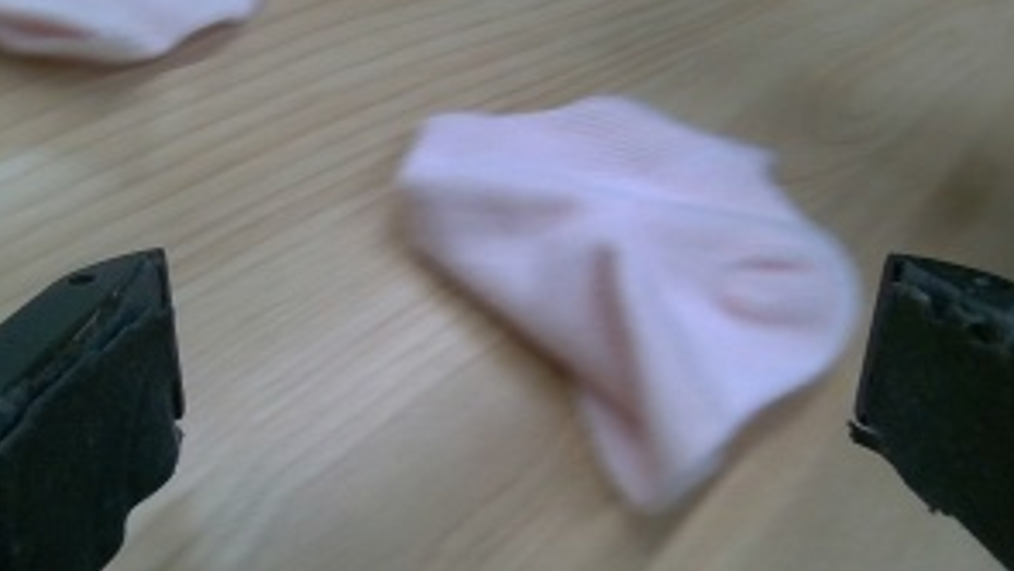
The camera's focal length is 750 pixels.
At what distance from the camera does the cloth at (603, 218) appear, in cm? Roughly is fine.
16

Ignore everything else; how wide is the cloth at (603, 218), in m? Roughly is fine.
0.09

